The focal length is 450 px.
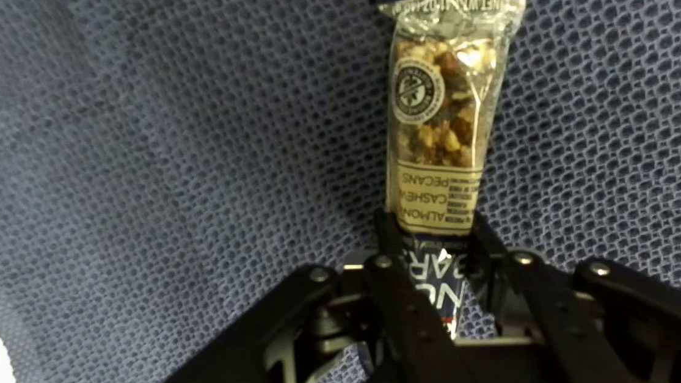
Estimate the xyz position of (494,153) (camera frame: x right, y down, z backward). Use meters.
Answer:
(0.058, -0.015, -0.169)

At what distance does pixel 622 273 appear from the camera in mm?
116

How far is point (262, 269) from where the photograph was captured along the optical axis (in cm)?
19.9

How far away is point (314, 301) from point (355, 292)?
0.047 feet

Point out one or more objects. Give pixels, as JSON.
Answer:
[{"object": "clear-wrapped nut bar", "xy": [441, 131]}]

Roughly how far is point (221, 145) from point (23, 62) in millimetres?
81

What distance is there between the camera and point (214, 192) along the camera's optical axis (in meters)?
0.19

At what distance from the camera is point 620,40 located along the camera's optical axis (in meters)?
0.15

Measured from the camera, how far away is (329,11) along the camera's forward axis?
0.16 metres

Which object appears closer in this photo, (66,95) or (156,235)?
(66,95)

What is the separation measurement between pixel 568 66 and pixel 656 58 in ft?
0.09

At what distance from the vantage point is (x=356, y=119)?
170 millimetres

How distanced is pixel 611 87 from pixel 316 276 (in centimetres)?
12.4

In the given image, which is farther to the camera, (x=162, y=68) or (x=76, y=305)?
(x=76, y=305)

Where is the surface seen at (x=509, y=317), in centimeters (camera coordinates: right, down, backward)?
(4.4, 3.3, -11.6)

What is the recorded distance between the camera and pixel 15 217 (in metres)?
0.20

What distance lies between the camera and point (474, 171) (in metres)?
0.14

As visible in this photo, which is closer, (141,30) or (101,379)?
(141,30)
